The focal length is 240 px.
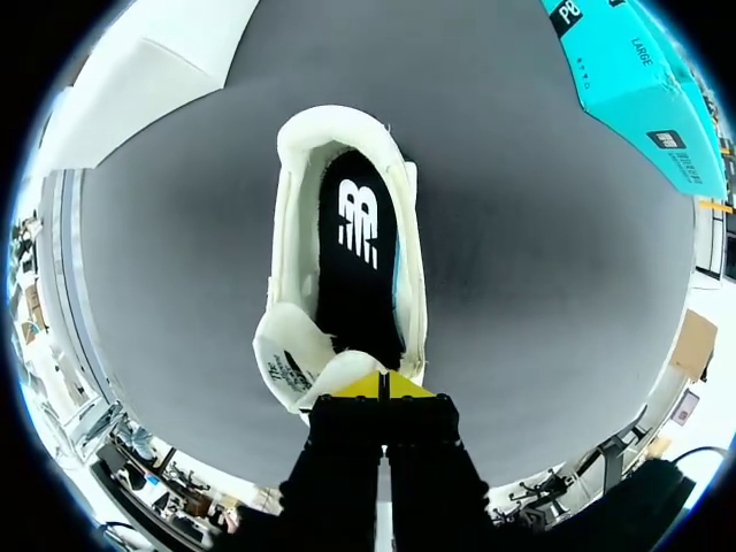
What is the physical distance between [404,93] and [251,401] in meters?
0.38

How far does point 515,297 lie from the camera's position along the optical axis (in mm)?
216

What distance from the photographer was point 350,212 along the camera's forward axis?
0.15m

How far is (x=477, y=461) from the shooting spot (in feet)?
0.98

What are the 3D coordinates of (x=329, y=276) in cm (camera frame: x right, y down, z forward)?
(-3.9, -0.5, 16.7)

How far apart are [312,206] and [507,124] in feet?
0.63

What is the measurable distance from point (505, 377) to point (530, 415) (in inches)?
4.52

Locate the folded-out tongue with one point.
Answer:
(292, 365)

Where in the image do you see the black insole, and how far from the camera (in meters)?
(358, 259), 0.164 meters

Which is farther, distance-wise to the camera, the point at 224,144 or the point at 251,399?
the point at 251,399

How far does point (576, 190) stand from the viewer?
0.18 m

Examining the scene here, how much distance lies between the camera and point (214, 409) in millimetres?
261

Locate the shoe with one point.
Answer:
(292, 173)

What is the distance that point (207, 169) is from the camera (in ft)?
0.57

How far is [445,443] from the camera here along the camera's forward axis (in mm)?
64

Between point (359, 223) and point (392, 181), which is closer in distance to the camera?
point (392, 181)

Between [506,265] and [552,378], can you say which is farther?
[552,378]

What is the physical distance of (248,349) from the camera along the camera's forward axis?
0.23 meters

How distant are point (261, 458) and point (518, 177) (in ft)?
1.74

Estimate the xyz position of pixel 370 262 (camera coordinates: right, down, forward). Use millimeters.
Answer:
(-10, -14, 163)
